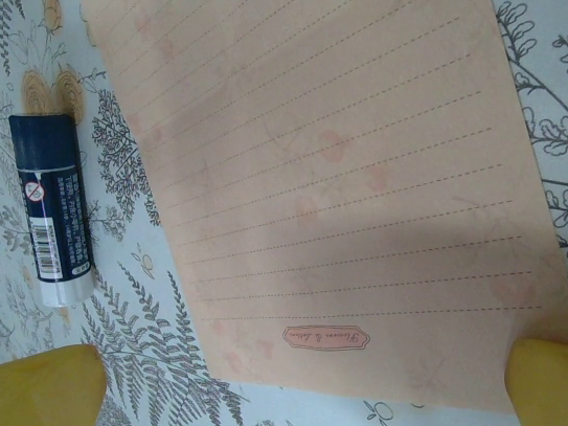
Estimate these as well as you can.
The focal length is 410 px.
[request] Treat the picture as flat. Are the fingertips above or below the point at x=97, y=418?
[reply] Above
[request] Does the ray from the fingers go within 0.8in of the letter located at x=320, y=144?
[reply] No
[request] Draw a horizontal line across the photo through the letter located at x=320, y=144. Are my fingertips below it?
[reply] Yes
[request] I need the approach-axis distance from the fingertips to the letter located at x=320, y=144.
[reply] Around 40mm
